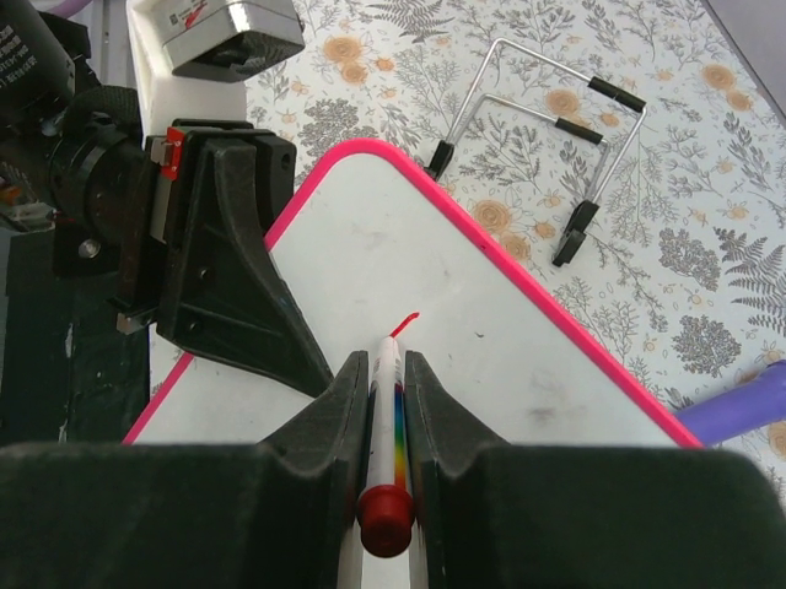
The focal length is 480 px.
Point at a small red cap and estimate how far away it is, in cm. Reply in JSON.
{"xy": [386, 506], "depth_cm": 8.2}
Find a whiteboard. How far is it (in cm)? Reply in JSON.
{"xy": [372, 246], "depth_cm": 20.0}
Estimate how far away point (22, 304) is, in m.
0.434
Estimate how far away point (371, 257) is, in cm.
20.1
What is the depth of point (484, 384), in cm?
19.8
